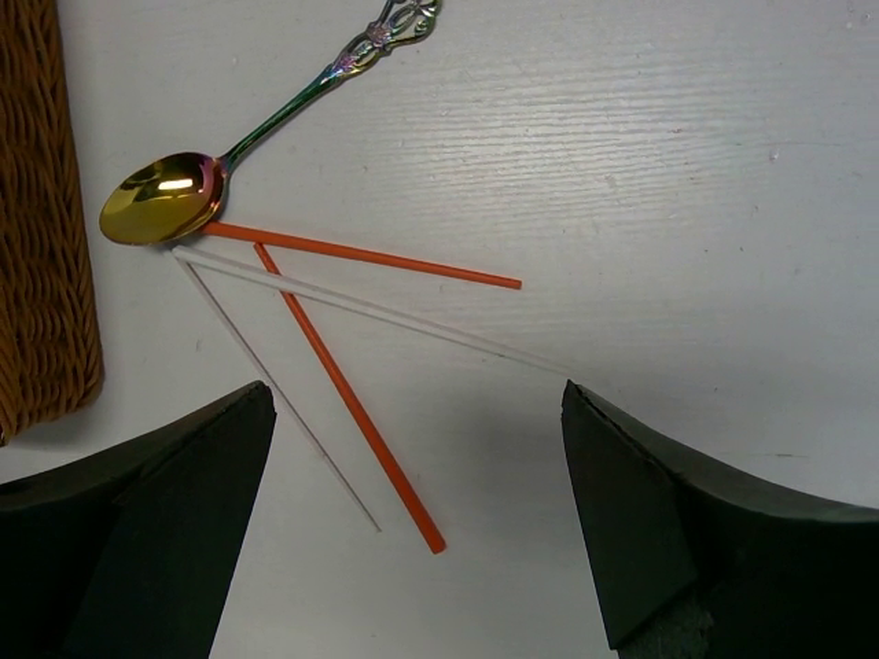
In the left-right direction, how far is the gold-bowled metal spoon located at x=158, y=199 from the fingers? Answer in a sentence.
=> The arm's lateral step to align the jaws with the gold-bowled metal spoon located at x=158, y=199 is 5.4 in left.
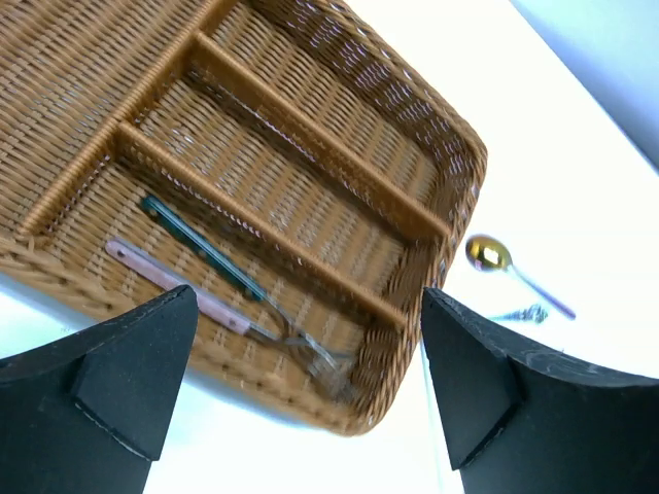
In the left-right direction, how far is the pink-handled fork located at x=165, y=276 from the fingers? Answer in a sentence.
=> The arm's lateral step to align the jaws with the pink-handled fork located at x=165, y=276 is 4.2 in left.
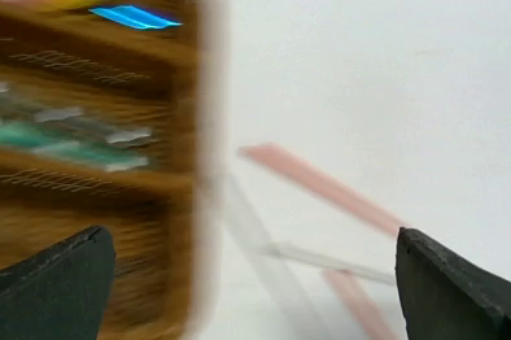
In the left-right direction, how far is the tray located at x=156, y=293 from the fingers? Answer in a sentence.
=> The arm's lateral step to align the jaws with the tray located at x=156, y=293 is 2.5 in left.
